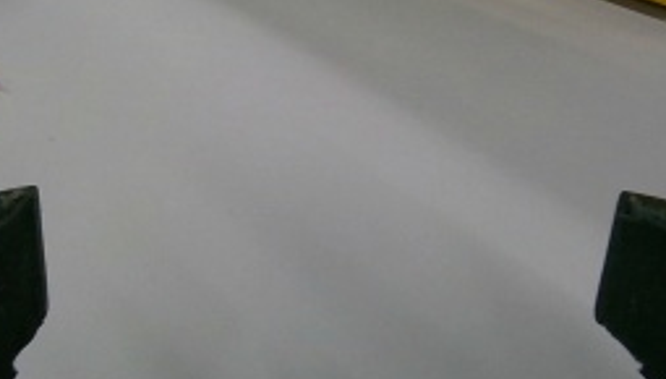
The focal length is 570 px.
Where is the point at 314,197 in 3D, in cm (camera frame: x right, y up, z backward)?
(-0.6, -0.2, -18.7)

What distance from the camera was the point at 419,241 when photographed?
0.577 feet

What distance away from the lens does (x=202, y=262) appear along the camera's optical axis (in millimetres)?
170

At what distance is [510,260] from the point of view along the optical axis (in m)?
0.172

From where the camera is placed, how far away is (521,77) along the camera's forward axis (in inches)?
8.87

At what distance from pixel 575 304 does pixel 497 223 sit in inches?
1.22

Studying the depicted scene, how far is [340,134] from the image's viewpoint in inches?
8.09

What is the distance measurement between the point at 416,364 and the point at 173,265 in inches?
2.94

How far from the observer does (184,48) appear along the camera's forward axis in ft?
0.788

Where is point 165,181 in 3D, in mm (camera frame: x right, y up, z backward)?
(-58, 3, -191)

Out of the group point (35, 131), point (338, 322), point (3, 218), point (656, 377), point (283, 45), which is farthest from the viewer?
point (283, 45)

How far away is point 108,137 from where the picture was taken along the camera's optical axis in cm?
20.5

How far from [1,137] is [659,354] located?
0.215 m

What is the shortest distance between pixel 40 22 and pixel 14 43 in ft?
0.061

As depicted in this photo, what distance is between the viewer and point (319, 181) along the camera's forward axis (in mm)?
191

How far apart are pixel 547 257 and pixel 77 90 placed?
18.5cm

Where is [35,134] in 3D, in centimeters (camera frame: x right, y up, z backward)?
(-11.5, 2.1, -20.6)

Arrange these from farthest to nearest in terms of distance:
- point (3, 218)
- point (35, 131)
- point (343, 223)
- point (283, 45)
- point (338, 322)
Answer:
point (283, 45) > point (35, 131) > point (343, 223) > point (338, 322) > point (3, 218)

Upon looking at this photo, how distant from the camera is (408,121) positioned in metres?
0.210

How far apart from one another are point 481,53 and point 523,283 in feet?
0.348

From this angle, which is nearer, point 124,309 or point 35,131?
point 124,309

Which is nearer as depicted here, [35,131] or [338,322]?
[338,322]

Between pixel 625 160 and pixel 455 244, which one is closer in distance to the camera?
pixel 455 244
